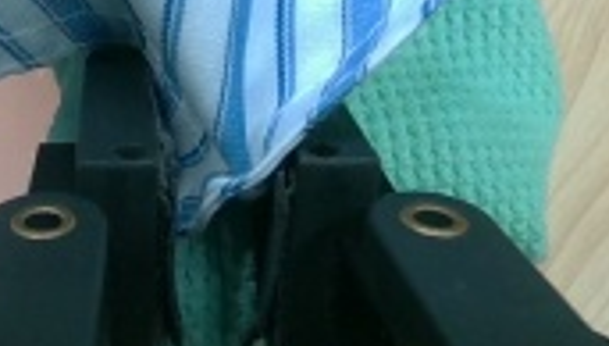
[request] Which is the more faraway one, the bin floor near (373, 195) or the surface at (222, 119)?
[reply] I can't find the bin floor in this picture.
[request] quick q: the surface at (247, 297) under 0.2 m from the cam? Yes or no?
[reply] Yes
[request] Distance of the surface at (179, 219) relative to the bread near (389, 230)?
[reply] This photo doesn't show any bread.
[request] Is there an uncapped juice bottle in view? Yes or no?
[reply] No
